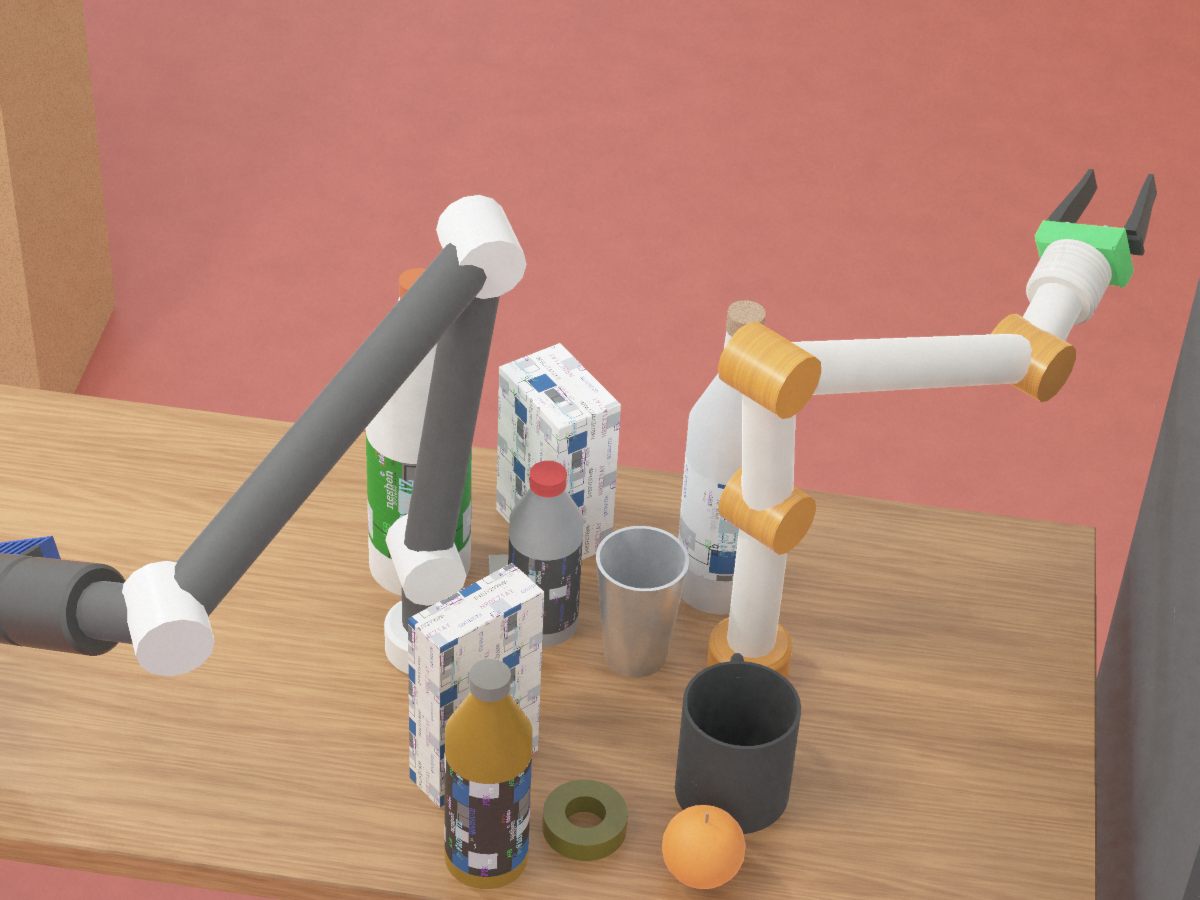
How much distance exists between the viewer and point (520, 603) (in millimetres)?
1890

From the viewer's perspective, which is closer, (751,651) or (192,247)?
(751,651)

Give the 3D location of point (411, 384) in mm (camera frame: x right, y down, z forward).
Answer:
(-150, -52, 1989)

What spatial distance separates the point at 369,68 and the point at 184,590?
8.676 ft

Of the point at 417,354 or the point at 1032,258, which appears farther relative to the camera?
the point at 1032,258

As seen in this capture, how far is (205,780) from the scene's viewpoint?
198.5cm

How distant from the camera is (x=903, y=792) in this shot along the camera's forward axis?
2.01 metres

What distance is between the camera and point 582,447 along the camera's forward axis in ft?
6.88

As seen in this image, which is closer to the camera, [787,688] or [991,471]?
[787,688]

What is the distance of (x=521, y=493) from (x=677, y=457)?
1.35 m

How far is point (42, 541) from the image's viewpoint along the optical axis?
1.85 metres

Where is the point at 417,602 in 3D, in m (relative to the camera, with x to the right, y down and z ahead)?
(-0.147, 0.123, 2.018)

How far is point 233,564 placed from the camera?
1688 mm

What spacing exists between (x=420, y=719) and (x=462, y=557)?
0.793 ft

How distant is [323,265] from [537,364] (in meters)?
1.73

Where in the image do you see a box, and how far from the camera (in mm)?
[450,656], 1867 mm

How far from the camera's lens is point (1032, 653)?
2.13m

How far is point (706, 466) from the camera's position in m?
2.04
